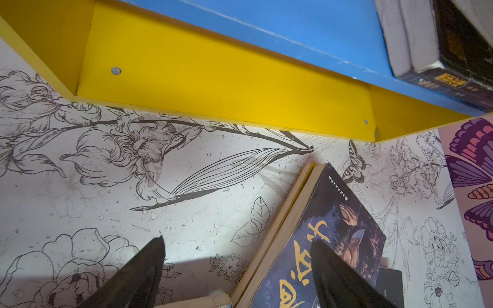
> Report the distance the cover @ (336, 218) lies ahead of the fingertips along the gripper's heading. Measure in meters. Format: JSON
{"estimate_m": 0.103}
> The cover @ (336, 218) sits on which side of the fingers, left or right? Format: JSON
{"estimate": "right"}
